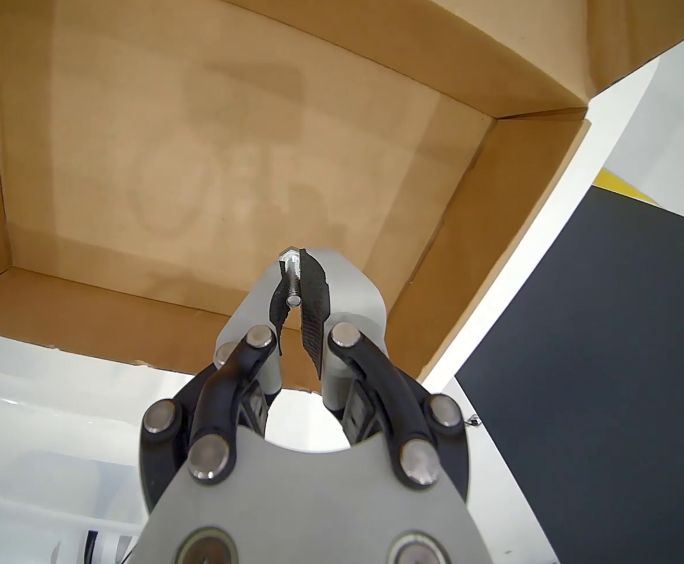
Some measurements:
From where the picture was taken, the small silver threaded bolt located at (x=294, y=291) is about 12.4 cm away.
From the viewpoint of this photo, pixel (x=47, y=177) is 15.6 cm away.
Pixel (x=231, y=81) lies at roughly 14.9 cm from the camera.
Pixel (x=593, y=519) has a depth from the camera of 58.5 cm.
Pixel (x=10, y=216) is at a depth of 16.2 cm.
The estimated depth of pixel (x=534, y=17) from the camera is 11.4 cm.
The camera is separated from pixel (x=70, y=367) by 24.0 cm.
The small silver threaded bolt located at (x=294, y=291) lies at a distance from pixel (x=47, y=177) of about 18.6 cm.
